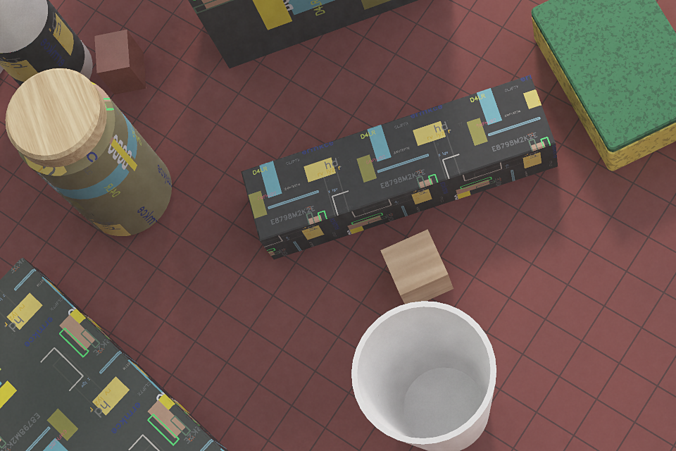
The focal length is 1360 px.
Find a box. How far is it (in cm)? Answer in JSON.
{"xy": [401, 168], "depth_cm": 81.1}
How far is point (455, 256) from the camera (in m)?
0.828
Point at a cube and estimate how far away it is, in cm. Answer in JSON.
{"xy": [417, 268], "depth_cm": 79.7}
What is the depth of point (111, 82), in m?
0.891
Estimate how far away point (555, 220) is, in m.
0.823
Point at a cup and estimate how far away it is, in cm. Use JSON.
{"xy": [426, 376], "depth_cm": 80.3}
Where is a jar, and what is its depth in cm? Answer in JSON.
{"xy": [88, 151], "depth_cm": 75.8}
